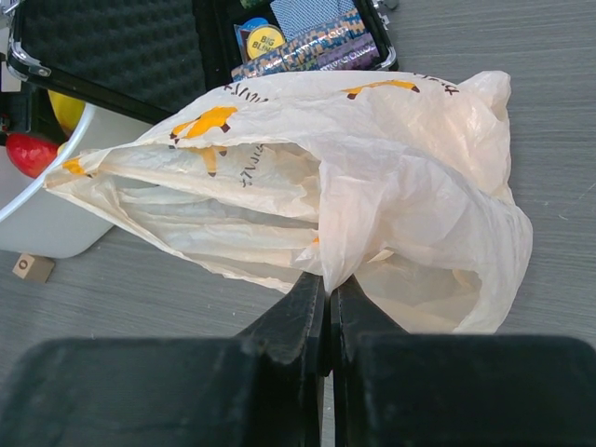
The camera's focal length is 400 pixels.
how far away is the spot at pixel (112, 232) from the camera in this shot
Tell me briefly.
It's roughly 0.566 metres from the lens.
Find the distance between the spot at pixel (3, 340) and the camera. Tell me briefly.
That's 0.588 metres.
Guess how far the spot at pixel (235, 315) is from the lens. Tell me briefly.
Close to 0.449 metres.
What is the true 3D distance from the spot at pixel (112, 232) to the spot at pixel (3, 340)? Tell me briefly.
Roughly 0.215 metres.
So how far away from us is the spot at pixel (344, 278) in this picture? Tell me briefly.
Depth: 0.120 metres.
